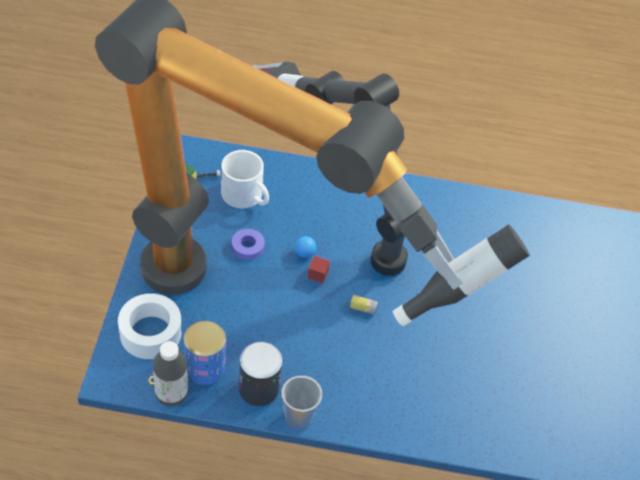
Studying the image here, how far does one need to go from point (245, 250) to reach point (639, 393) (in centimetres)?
81.4

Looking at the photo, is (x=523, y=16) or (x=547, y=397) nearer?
(x=547, y=397)

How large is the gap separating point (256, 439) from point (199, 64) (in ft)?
4.879

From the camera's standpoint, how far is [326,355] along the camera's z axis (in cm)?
197.6

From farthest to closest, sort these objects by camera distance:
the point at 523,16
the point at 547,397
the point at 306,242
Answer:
the point at 523,16 → the point at 306,242 → the point at 547,397

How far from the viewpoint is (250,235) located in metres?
2.114

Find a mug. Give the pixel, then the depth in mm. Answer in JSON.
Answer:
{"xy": [243, 189], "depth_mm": 2133}

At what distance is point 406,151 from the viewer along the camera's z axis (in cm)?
353.7

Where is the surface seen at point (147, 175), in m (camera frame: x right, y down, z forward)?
(-0.301, -0.113, 1.813)

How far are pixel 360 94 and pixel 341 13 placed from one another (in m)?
2.196

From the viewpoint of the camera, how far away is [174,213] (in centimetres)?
186.5

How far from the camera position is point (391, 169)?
5.188ft

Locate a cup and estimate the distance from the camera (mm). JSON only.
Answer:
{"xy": [301, 399], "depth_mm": 1888}

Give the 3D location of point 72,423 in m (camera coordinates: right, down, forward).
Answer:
(-0.670, 0.497, 2.812)

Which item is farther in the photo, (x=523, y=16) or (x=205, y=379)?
(x=523, y=16)

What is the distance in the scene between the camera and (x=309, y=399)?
1878 mm

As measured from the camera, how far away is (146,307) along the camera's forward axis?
1.970 m

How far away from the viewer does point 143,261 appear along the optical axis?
2032 mm

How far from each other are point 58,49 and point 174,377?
2.214 meters
